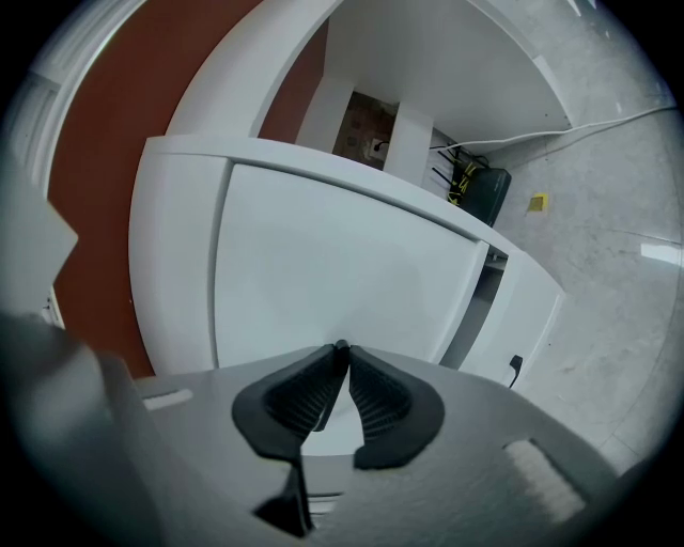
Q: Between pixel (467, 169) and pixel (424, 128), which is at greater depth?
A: pixel (467, 169)
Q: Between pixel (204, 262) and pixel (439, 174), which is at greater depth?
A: pixel (439, 174)
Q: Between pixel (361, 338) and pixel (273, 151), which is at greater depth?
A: pixel (361, 338)
